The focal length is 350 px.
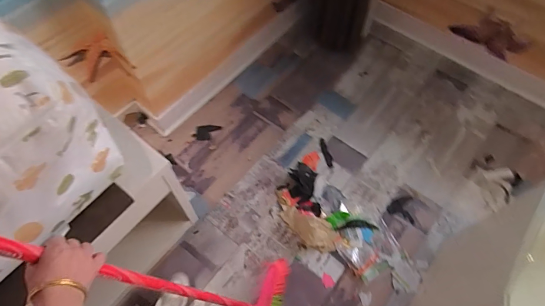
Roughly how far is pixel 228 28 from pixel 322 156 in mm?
602

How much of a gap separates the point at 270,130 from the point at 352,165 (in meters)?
0.356

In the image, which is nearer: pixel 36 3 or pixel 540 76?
pixel 36 3

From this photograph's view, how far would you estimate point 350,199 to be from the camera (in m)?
1.292

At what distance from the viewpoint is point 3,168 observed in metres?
0.568

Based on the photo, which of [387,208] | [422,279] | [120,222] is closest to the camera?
[120,222]

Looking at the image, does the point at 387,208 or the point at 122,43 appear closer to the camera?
the point at 122,43

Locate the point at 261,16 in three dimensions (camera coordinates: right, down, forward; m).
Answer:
(-0.045, -0.549, 1.422)

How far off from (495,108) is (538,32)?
1.069 ft

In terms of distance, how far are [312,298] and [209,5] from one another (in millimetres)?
1036

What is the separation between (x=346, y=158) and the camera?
4.523ft

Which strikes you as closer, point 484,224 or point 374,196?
point 484,224

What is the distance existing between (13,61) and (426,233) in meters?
1.263

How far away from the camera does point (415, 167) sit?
1.349 meters

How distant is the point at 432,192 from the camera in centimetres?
131.0

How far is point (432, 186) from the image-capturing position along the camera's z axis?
51.98 inches

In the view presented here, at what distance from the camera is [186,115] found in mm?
1374

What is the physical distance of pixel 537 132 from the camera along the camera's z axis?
1.423 m

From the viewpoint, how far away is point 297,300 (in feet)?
3.727

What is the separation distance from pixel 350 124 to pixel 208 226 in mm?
705

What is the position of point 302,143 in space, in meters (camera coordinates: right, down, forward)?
(0.122, -0.035, 1.393)

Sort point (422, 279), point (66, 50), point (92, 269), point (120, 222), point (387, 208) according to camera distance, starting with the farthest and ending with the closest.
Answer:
point (387, 208) > point (422, 279) > point (66, 50) > point (120, 222) > point (92, 269)

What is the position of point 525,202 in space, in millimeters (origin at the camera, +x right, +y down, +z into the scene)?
(720, 143, 990)
